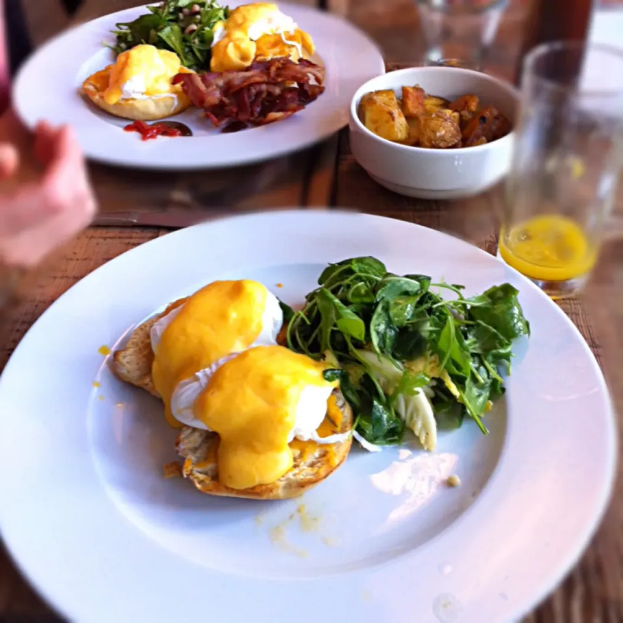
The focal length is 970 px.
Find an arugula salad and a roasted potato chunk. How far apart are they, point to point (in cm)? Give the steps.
Arugula salad: pixel (407, 348), depth ≈ 53.8 cm
Roasted potato chunk: pixel (384, 116), depth ≈ 54.7 cm
Difference in the image plane ≈ 13.1 cm
Depth difference = 54.7 - 53.8 = 0.9 cm
Total distance = √(difference in the image plane² + depth difference²) = √(13.1² + 0.9²) = 13.1 cm
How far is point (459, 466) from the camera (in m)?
0.520
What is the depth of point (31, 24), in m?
0.387
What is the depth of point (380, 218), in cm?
61.0
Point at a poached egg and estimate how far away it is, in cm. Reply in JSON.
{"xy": [261, 411], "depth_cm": 48.5}
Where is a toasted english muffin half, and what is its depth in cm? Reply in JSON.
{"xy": [143, 353], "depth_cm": 55.4}
